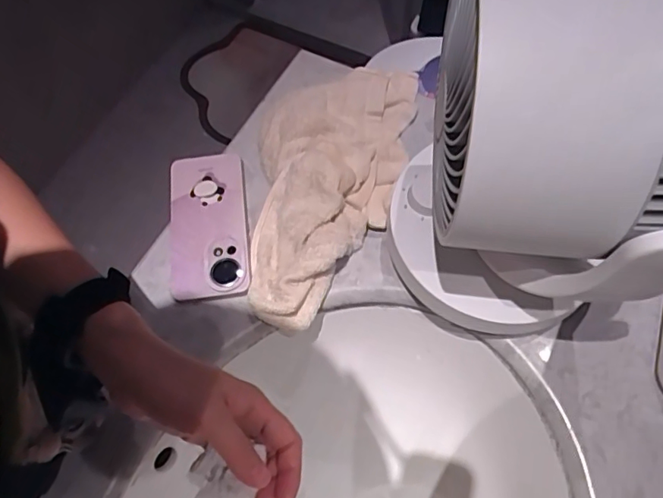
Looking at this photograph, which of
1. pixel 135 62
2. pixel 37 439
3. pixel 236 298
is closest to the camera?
pixel 37 439

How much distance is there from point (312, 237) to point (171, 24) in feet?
4.588

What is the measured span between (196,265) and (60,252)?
174 mm

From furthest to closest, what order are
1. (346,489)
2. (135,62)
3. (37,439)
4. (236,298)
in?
(135,62) → (346,489) → (236,298) → (37,439)

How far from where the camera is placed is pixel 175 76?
5.488 ft

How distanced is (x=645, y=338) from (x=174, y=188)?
0.482m

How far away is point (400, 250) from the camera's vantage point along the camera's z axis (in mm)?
483

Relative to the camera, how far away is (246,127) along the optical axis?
595 millimetres

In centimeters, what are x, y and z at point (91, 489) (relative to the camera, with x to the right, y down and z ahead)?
(-20.0, 20.0, 43.6)

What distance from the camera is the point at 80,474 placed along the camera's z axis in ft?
1.437

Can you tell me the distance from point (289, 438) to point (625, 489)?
28.6 cm

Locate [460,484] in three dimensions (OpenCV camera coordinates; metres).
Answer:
(0.136, 0.248, 0.553)

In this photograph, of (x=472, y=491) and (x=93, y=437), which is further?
(x=472, y=491)

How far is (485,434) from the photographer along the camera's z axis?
54.7cm

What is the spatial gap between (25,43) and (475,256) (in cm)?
188.3

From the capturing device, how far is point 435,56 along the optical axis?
1140mm

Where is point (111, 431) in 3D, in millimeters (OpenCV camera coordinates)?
(-191, 158, 455)

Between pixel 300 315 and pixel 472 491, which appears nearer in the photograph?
pixel 300 315

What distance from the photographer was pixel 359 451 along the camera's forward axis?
571mm

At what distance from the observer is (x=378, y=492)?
22.02 inches

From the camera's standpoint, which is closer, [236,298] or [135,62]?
[236,298]

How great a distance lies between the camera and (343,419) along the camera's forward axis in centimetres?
57.2

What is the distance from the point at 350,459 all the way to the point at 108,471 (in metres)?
0.247
